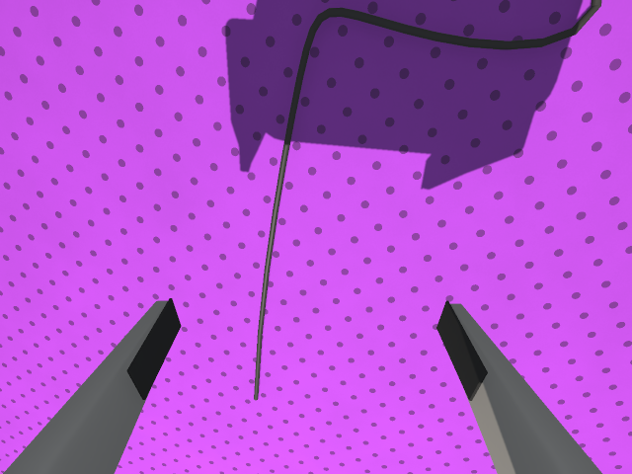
### Between point (203, 274) and point (560, 189), which is at greater depth?
point (203, 274)

### camera to point (168, 135) longer than camera to point (407, 359)? Write 1 for yes and 0 for no.
0

### does point (280, 379) exceed 0.09 m in distance from the camera
Write 1 for yes and 0 for no.
1

### How far apart, point to point, are point (407, 359) and point (280, 379)? Roughly is fine.
0.09 m

### Say whether point (146, 205) sits closer to the lens than point (112, 20) does. Write 1 for yes and 0 for no.
0

### Please determine how far apart point (168, 135) and point (203, 274) are. Roughly is fine.
0.09 m

### Could you work out the distance between point (146, 205) and point (112, 20)? Roughly is fine.
0.09 m

